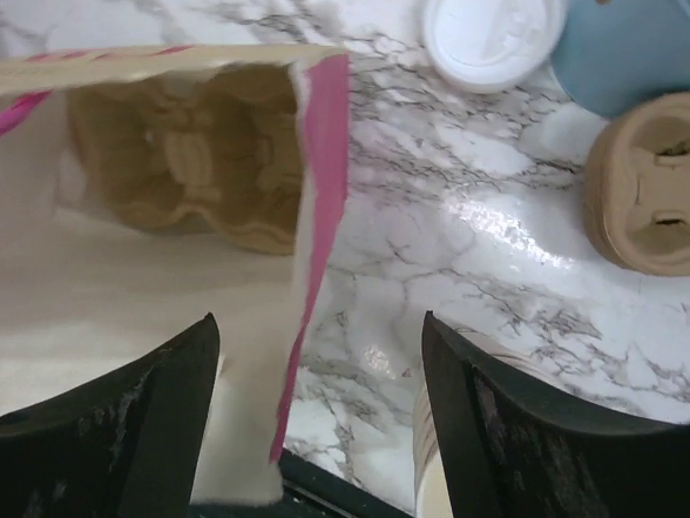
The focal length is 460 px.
camera range to the brown cup carrier near (195,148) (inches): 11
the loose white lid near (493,32) ↔ the spare brown carrier near (657,195) distance (inches): 6
the surface at (261,142) z-depth (inches): 12
